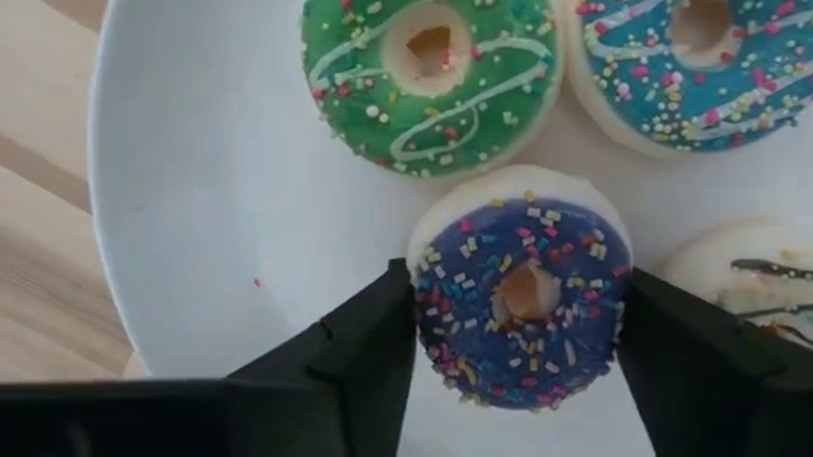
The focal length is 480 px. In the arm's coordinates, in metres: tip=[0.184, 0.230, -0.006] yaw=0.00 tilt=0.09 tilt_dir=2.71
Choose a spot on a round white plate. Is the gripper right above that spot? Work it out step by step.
Round white plate: at (206, 181)
Where the gripper would land: (513, 278)
Offset right in the image ≈ -0.066 m
Offset up in the image ≈ 0.023 m
Image right, in the arm's axes = (cos(yaw), sin(yaw)) = (cos(0.00), sin(0.00)) = (1.000, 0.000)
Image up, in the arm's axes = (-sin(yaw), cos(yaw)) = (0.000, 1.000)
Move = offset right × image right + offset up × image up = -0.066 × (1.000, 0.000) + 0.023 × (0.000, 1.000) = (-0.066, 0.023) m
Target = tip + move = (0.184, 0.230) + (-0.066, 0.023) = (0.118, 0.253) m
Length of the move = √((-0.066)² + 0.023²) = 0.070 m
Lined up (within 0.02 m)? 0.070 ≥ 0.02, so no
